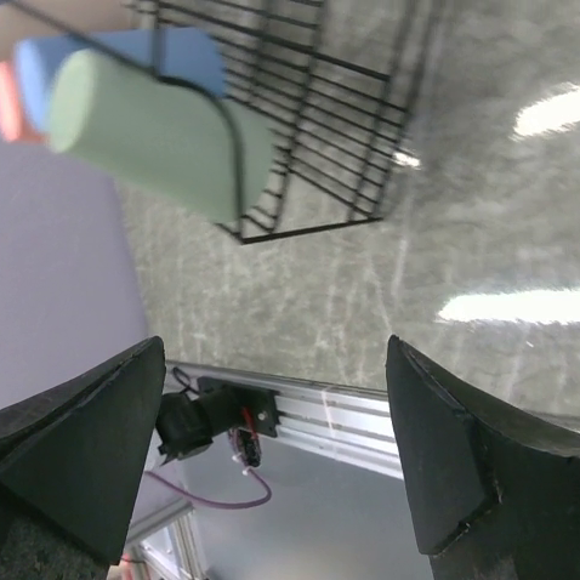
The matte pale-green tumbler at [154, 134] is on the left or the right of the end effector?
left
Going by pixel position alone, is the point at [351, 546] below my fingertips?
yes
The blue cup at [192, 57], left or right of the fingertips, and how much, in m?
0.069 left
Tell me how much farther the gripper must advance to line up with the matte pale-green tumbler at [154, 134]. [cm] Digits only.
16.6
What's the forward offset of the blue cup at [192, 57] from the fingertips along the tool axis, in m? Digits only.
0.274
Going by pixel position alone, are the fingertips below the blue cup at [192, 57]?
yes
